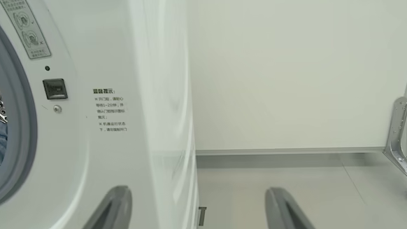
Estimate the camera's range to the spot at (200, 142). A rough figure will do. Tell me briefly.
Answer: Roughly 106 centimetres.
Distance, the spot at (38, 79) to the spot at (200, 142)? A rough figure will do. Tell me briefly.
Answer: ~74 centimetres
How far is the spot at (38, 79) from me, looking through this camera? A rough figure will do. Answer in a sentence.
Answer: The camera is 35 centimetres from the spot at (38, 79).
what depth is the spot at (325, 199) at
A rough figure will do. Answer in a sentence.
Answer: Its depth is about 96 centimetres.
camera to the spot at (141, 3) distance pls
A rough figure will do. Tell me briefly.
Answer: About 34 centimetres from the camera.
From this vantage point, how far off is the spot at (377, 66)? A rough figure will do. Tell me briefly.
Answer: 99 centimetres, roughly.
